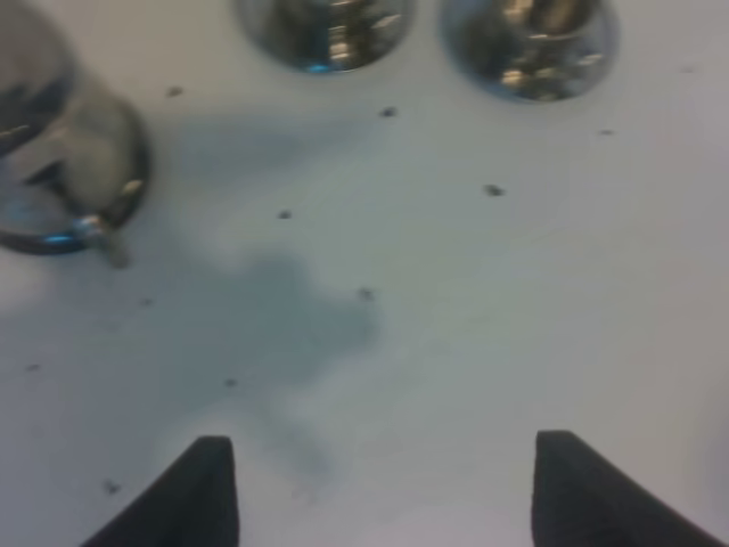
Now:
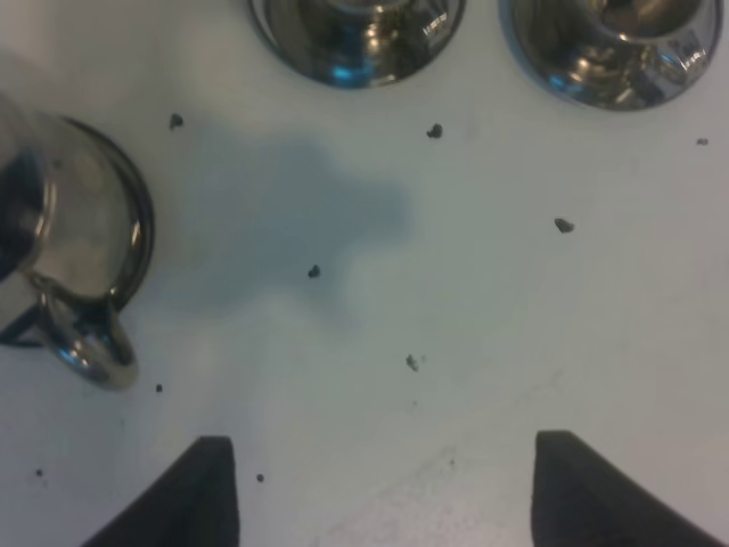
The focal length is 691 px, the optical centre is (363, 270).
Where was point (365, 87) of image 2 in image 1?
[330, 72]
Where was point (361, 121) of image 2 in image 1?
[326, 99]
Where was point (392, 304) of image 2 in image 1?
[347, 247]
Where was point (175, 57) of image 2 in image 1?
[175, 41]
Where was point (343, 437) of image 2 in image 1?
[300, 358]
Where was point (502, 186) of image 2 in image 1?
[442, 156]
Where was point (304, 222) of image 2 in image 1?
[275, 176]
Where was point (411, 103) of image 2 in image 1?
[368, 87]
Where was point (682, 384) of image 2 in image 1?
[594, 325]
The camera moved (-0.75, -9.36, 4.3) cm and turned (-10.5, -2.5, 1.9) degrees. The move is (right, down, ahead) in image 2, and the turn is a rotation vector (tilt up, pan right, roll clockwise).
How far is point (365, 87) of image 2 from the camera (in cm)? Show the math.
Match in image 1: (330, 72)
Lens distortion: small
With the camera's turn undone = (330, 72) rotated by (10.5, 2.5, -1.9) degrees = (350, -73)
Disparity in y = -73 - 87 = -160 px
Pixels from centre = -73 - 270 = -343 px
Depth = (focal length * move down - pixels from centre * move ahead) / disparity = (691 * (-9.36) - (-343) * 4.3) / (-160) = (-6467.76 - (-1474.9)) / (-160) = -4992.86 / (-160) = 31.2 cm
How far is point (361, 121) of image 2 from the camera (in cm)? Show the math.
Match in image 1: (326, 99)
Lens distortion: small
With the camera's turn undone = (326, 99) rotated by (10.5, 2.5, -1.9) degrees = (347, -42)
Disparity in y = -42 - 121 = -163 px
Pixels from centre = -42 - 270 = -312 px
Depth = (focal length * move down - pixels from centre * move ahead) / disparity = (691 * (-9.36) - (-312) * 4.3) / (-163) = (-6467.76 - (-1341.6)) / (-163) = -5126.16 / (-163) = 31.4 cm
